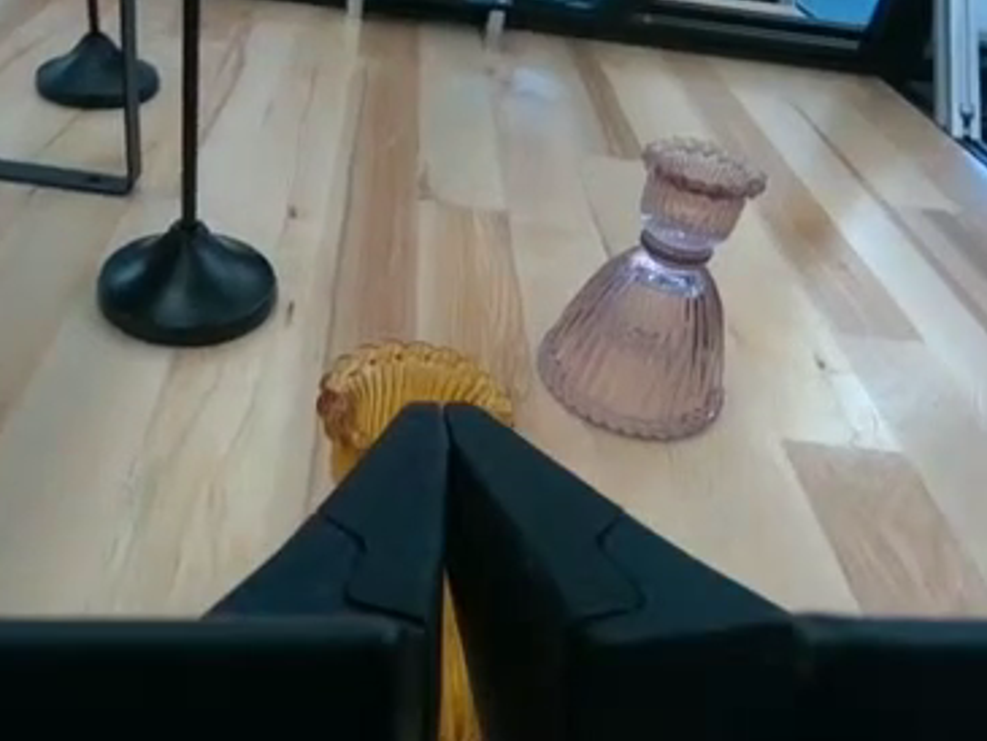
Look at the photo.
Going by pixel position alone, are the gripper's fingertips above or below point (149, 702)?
above

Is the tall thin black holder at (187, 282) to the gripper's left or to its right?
left

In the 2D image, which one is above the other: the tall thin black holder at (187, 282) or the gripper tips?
the tall thin black holder at (187, 282)

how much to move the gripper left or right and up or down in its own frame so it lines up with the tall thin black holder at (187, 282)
left: 79 mm and down: 53 mm

